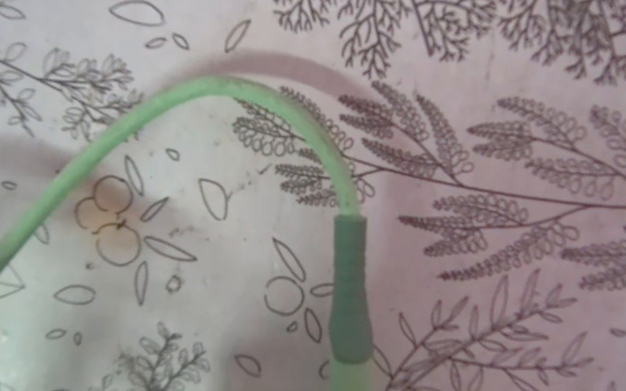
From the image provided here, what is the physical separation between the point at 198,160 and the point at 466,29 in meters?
0.060

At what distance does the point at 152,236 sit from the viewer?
4.07 inches

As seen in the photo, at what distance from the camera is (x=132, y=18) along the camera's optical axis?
0.099 meters

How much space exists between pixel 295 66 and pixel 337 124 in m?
0.014

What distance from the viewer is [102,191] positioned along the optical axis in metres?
0.103

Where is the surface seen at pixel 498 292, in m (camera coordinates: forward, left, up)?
(0.102, -0.039, -0.019)

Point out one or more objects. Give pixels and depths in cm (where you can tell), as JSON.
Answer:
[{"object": "table", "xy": [596, 284], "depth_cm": 10.1}, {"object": "smooth green cable", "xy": [146, 111]}]

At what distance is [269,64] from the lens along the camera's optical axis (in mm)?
99

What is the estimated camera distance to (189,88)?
0.100 metres

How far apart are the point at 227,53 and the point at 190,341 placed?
5.8 centimetres

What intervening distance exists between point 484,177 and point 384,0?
39mm

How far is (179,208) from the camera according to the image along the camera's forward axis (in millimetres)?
103

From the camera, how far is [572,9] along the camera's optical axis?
0.315ft

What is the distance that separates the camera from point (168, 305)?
10.5cm

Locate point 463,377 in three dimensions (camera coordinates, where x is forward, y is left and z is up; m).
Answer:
(0.104, -0.032, -0.036)
